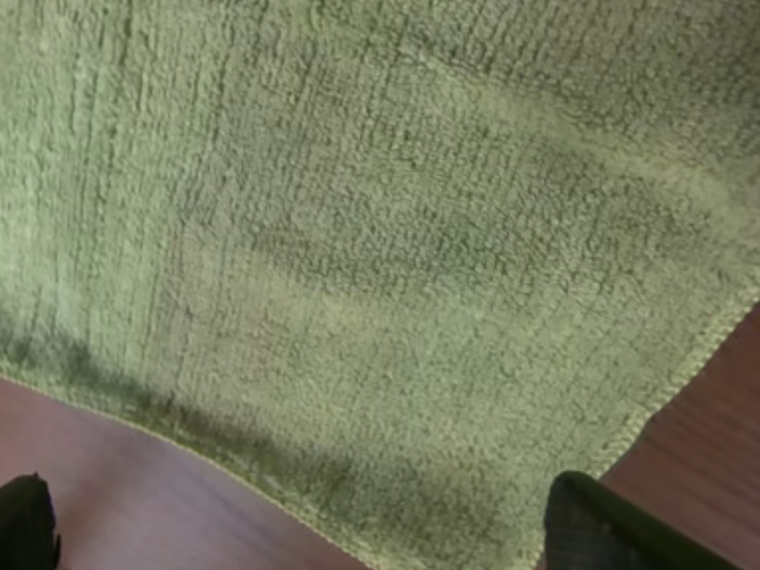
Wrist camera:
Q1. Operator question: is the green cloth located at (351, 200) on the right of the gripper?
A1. Yes

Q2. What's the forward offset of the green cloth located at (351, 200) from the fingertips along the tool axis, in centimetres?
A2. Estimated 10.0 cm.

